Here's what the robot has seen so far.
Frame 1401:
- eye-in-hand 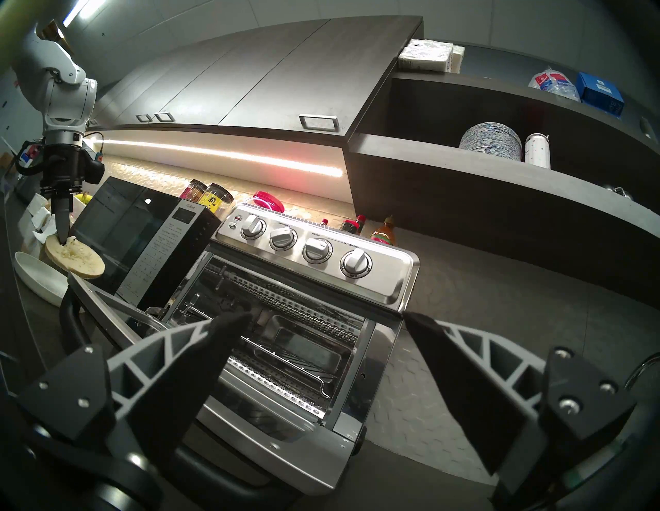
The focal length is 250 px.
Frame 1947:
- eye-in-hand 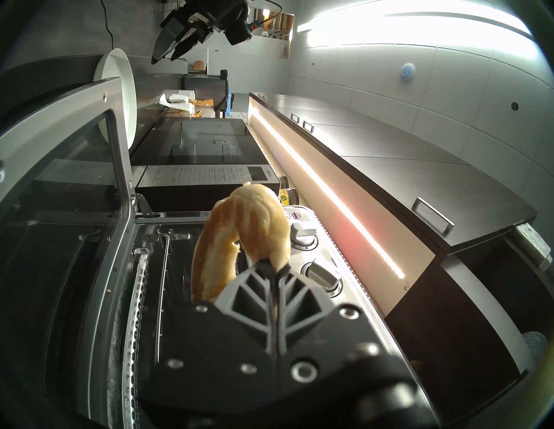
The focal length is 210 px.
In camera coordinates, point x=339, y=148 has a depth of 80 cm.
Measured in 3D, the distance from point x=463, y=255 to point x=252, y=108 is 214 cm.
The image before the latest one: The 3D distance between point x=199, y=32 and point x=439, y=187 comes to 296 cm.
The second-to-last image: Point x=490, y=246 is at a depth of 70 cm.
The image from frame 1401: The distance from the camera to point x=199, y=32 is 209 cm.
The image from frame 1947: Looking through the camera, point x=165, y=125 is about 62 cm away.
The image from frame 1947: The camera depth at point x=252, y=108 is 210 cm.
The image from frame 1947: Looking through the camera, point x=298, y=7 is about 398 cm away.
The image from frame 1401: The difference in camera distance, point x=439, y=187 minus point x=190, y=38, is -159 cm.
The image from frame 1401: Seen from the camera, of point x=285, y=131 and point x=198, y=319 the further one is point x=285, y=131.
